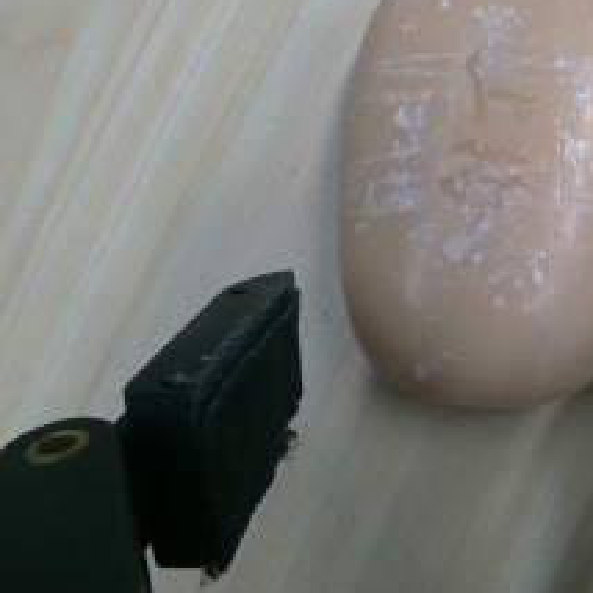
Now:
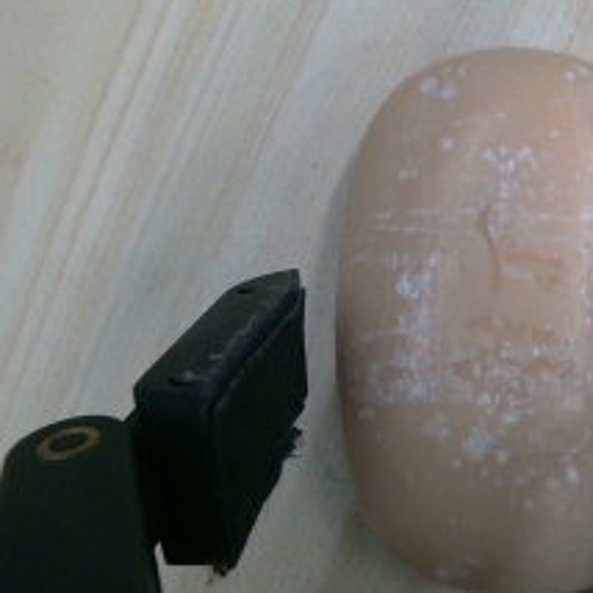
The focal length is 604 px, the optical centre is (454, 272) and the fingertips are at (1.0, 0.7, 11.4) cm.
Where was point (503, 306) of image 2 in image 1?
[485, 133]
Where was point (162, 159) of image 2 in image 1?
[195, 43]
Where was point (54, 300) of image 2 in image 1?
[91, 159]
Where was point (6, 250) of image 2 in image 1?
[52, 117]
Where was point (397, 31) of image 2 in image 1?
out of view
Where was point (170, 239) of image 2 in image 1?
[198, 111]
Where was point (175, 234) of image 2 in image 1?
[203, 106]
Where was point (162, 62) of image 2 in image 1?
out of view
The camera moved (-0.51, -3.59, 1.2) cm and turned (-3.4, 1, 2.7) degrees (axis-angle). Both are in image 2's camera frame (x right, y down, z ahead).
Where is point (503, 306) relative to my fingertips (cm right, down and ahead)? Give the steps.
Same point in image 1: (485, 133)
Lens distortion: small
Corrected for the turn = (485, 133) rotated by (3.4, -1, -2.7) degrees = (467, 94)
Parallax in y = 94 - 306 = -212 px
Pixels from centre = 94 - 272 = -178 px
Depth = (focal length * move down - pixels from centre * move ahead) / parallax = (604 * (-3.59) - (-178) * 1.2) / (-212) = (-2168.36 - (-213.6)) / (-212) = -1954.76 / (-212) = 9.2 cm
Right of the camera = (x - centre x) * depth / focal length = (503 - 454) * 9.2 / 604 = 0.7 cm
Down from the camera = (y - centre y) * depth / focal length = (306 - 272) * 9.2 / 604 = 0.5 cm
Offset = (right, down, depth) - fingertips = (0.7, 0.5, 9.2) - (1.0, 0.7, 11.4) = (-0.3, -0.2, -2.2) cm
Between the fingers? yes
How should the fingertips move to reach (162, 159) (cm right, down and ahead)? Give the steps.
Same point in image 1: (195, 43)
Lens distortion: small
Corrected for the turn = (195, 43) rotated by (3.4, -1, -2.7) degrees = (164, 12)
Parallax in y = 12 - 159 = -147 px
Pixels from centre = 12 - 272 = -260 px
Depth = (focal length * move down - pixels from centre * move ahead) / parallax = (604 * (-3.59) - (-260) * 1.2) / (-147) = (-2168.36 - (-312)) / (-147) = -1856.36 / (-147) = 12.6 cm
Right of the camera = (x - centre x) * depth / focal length = (162 - 454) * 12.6 / 604 = -6.1 cm
Down from the camera = (y - centre y) * depth / focal length = (159 - 272) * 12.6 / 604 = -2.4 cm
Offset = (right, down, depth) - fingertips = (-6.1, -2.4, 12.6) - (1.0, 0.7, 11.4) = (-7.1, -3.1, 1.2) cm
Between the fingers? no
